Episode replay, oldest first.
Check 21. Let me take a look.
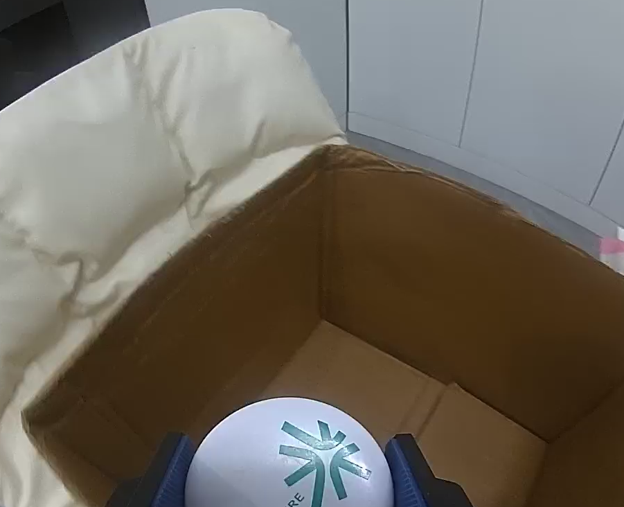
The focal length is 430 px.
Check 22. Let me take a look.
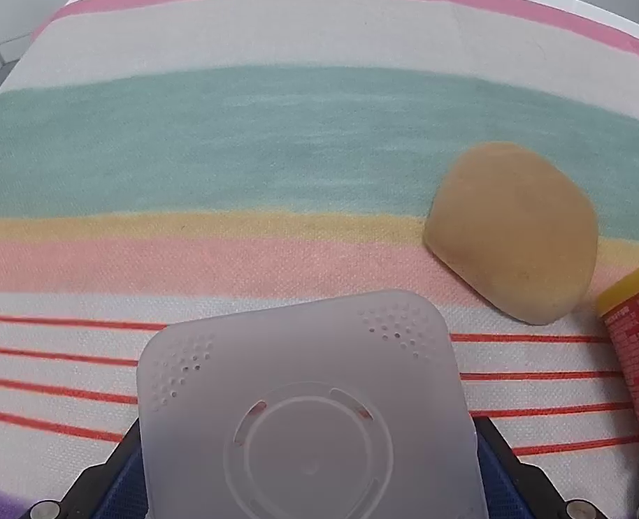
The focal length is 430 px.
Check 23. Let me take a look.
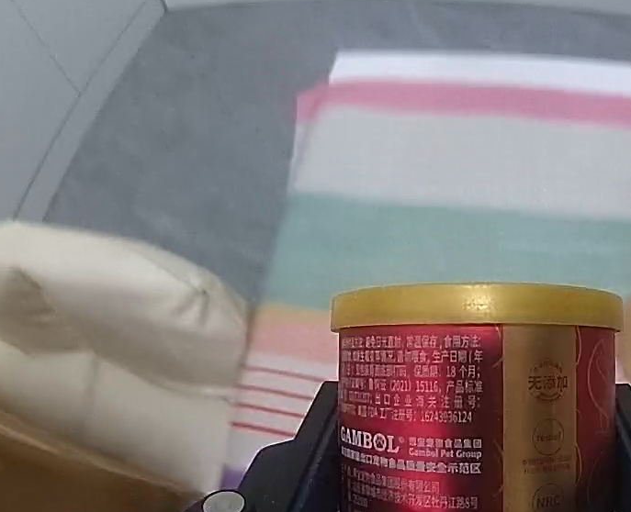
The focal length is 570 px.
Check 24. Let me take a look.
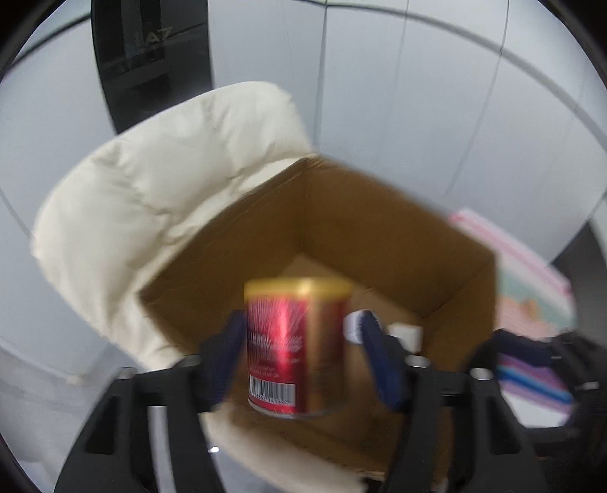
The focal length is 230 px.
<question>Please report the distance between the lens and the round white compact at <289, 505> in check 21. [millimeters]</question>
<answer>Approximately 93 mm.</answer>
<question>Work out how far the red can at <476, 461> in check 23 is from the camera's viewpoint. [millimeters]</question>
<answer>Approximately 79 mm.</answer>
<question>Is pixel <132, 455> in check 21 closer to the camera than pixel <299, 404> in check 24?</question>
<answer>No.</answer>
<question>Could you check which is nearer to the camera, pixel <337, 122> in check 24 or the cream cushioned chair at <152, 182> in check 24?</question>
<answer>The cream cushioned chair at <152, 182> in check 24.</answer>
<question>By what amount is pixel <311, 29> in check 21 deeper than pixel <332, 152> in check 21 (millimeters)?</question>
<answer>Approximately 835 mm.</answer>
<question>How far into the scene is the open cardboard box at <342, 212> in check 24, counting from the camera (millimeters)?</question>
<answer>Approximately 337 mm.</answer>
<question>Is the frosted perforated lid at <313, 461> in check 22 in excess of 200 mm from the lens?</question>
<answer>No.</answer>
